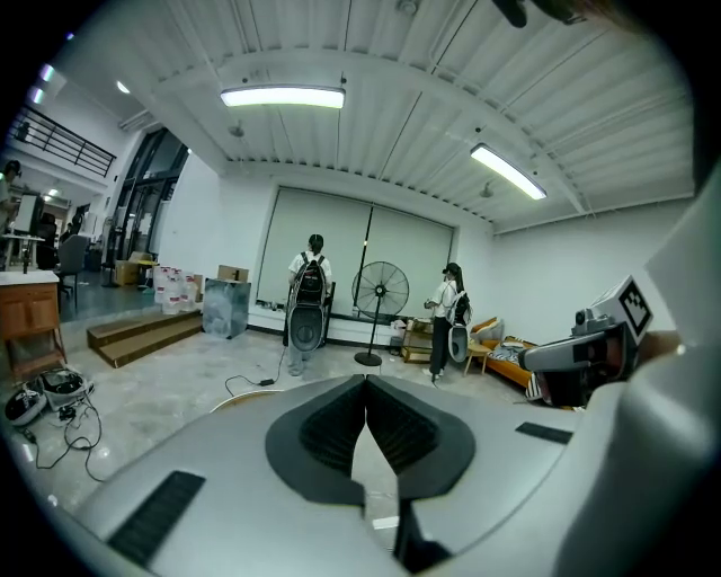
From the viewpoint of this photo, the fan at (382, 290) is 246 centimeters away.
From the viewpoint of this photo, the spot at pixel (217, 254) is 252 centimeters away.
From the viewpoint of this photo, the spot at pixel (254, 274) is 267 centimeters away.
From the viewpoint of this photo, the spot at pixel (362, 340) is 300 centimeters away.
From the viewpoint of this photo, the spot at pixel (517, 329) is 255 centimeters away.
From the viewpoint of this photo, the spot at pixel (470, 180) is 218 centimeters away.
